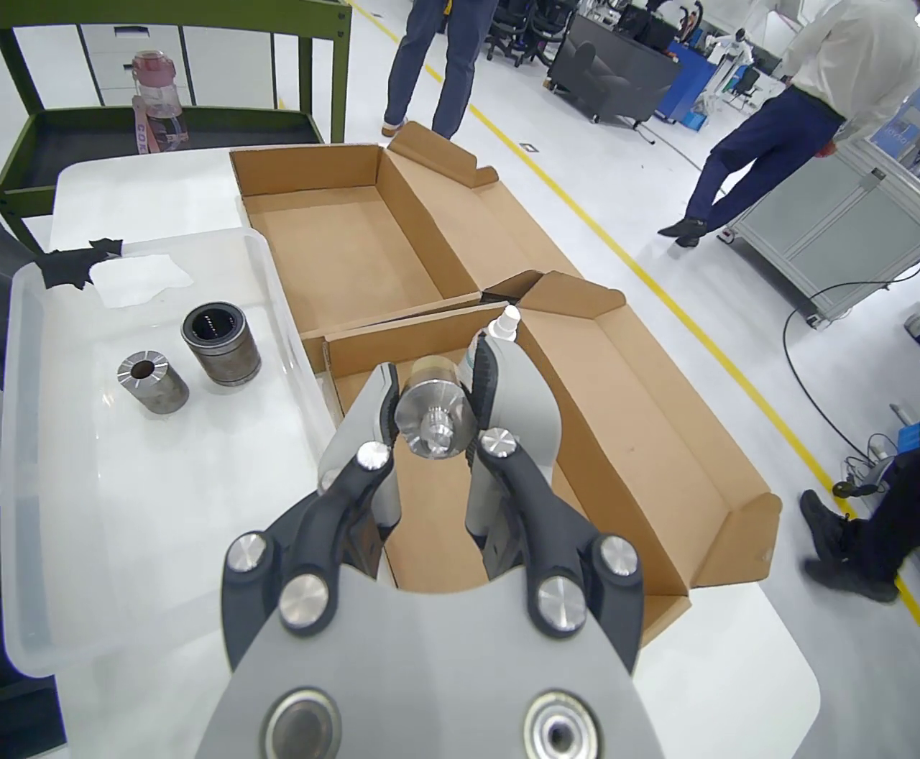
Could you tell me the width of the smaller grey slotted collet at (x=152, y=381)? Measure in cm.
Best guess: 3.9 centimetres.
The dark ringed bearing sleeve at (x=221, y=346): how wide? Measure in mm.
Somewhere near 52 millimetres.
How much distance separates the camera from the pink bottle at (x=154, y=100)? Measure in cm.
66.2 centimetres, roughly.
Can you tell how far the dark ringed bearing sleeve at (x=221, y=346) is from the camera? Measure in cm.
The camera is 28.8 centimetres from the dark ringed bearing sleeve at (x=221, y=346).
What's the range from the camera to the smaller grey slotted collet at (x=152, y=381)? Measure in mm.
Around 279 millimetres.
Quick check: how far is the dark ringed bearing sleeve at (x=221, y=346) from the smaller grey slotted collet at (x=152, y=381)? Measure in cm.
6.2 centimetres or so.
